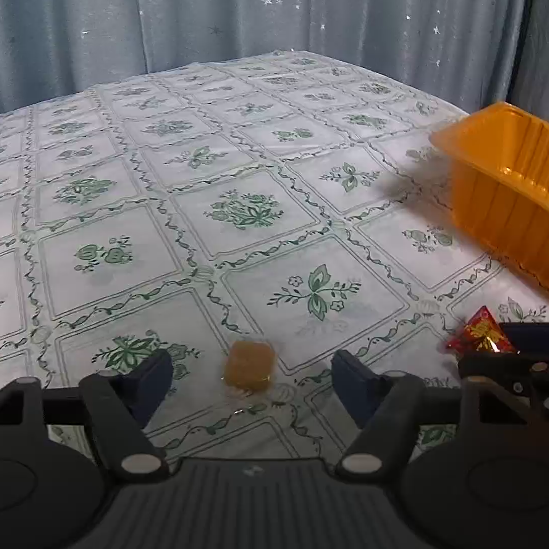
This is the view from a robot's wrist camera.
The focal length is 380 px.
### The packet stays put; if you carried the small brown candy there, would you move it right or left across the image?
right

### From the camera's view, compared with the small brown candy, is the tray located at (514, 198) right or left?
right

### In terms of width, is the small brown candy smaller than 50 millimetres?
yes

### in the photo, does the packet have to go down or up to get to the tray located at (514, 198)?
up

